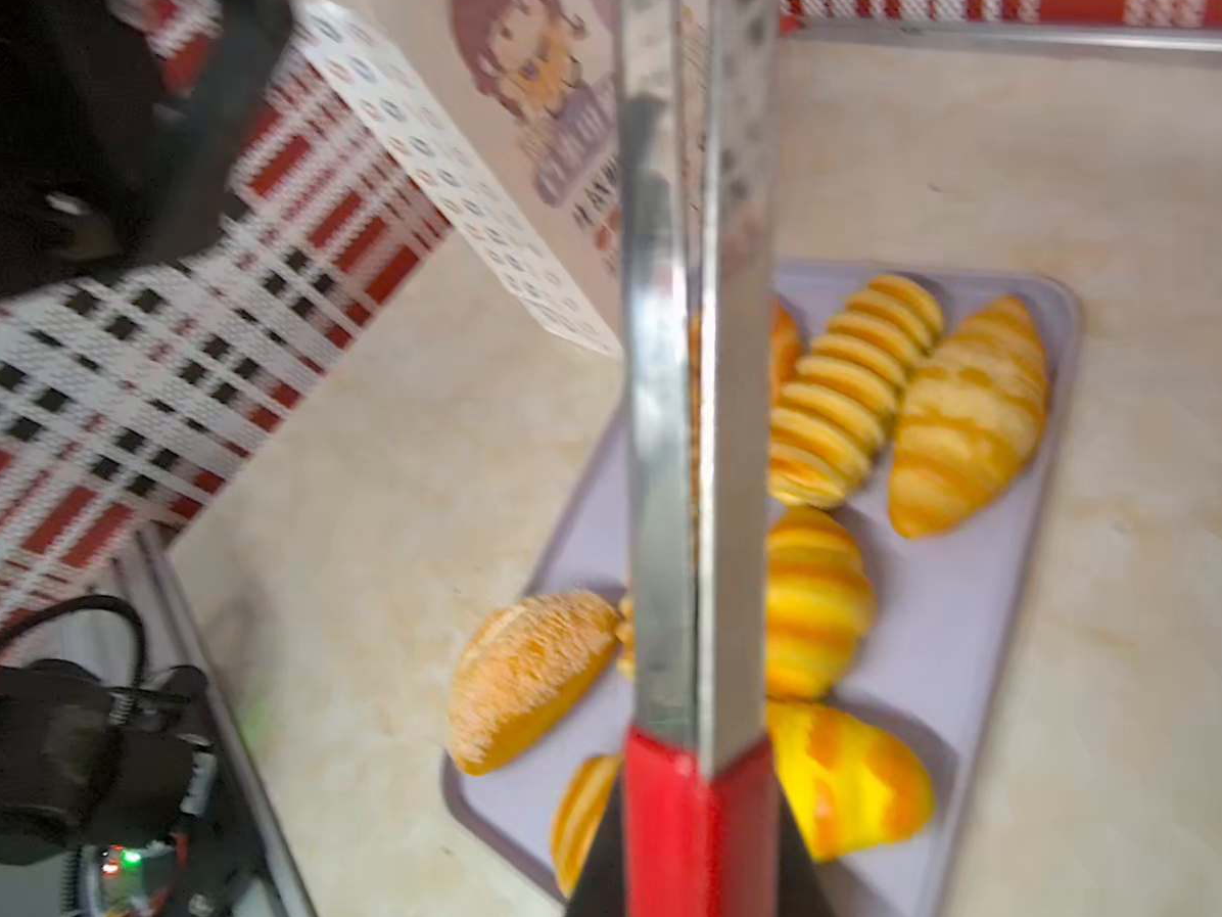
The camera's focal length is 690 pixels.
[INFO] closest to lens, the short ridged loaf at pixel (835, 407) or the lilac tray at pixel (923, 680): The lilac tray
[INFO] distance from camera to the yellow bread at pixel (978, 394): 33.5 cm
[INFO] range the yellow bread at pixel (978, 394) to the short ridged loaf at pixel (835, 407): 7.3 cm
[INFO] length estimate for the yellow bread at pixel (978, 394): 11.7 cm
